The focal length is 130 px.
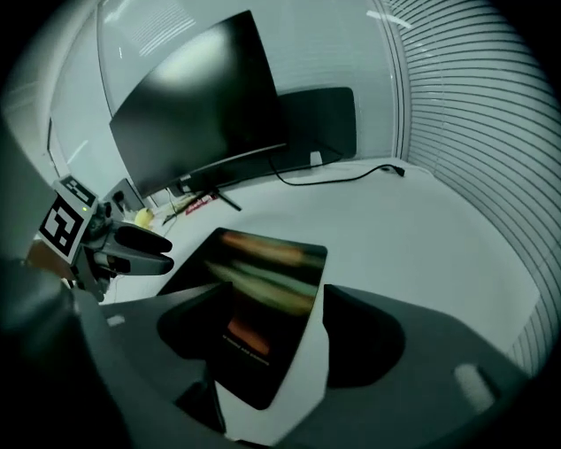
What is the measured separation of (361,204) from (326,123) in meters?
0.268

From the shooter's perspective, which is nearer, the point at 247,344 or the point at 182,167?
the point at 247,344

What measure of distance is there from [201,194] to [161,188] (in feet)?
0.462

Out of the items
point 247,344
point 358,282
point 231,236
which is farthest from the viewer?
point 231,236

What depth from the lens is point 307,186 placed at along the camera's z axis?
13.12 inches

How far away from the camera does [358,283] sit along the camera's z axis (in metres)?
0.129

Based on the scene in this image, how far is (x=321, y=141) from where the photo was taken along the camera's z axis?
1.169 ft

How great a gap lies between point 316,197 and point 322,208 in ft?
0.154

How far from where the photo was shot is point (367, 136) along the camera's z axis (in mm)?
350

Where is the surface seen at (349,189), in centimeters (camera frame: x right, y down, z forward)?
(15.7, -8.1, 28.1)

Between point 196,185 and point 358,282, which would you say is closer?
point 358,282

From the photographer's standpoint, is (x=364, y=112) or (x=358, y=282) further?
(x=364, y=112)

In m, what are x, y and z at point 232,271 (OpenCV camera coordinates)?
(-0.072, 0.070, 0.187)

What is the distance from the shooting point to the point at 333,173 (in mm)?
362

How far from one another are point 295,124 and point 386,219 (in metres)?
0.339

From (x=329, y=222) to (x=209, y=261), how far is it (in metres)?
0.216

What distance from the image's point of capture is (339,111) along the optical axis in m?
0.291

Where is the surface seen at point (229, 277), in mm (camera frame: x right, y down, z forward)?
(-73, 77, 179)

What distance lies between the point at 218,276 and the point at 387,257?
235 millimetres

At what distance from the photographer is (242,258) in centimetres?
20.2

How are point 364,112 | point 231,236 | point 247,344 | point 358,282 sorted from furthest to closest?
point 364,112, point 231,236, point 358,282, point 247,344

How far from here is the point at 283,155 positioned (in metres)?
0.397

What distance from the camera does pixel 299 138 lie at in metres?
0.355
